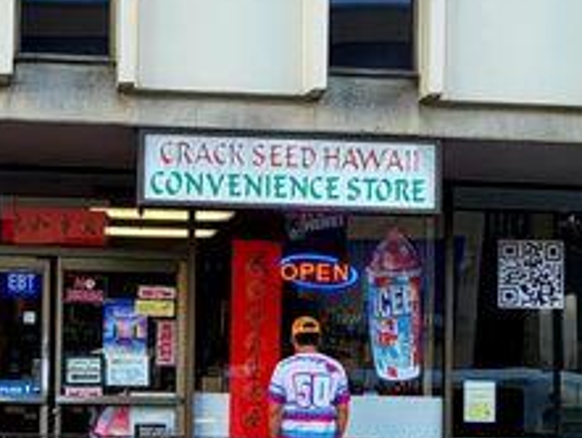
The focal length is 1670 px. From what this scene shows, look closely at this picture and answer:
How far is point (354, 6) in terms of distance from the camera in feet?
35.7

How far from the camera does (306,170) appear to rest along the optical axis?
10.5 metres

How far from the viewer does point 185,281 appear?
12.1m

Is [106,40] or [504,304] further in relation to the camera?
[504,304]

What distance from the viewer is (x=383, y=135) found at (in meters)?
10.6

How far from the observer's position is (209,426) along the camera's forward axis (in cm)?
1210

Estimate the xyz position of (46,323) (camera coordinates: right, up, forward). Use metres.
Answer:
(-1.76, -0.75, 11.99)

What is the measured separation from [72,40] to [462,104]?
8.22 ft

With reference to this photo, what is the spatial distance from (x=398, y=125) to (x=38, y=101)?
2.28 metres

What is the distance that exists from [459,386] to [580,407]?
95 cm

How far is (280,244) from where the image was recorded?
12.3 metres

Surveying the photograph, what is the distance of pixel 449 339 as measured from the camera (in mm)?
12341

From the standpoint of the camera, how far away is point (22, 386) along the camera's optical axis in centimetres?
1197

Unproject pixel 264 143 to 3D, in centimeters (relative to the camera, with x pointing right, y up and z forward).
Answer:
(-17, 47, 1053)

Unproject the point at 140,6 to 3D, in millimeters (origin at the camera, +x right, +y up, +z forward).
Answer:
(-936, 1319, 10462)

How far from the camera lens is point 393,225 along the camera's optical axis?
1243 cm

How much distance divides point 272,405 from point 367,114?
2.01 metres

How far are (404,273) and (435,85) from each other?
228 centimetres

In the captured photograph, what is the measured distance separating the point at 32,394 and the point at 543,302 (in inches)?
152
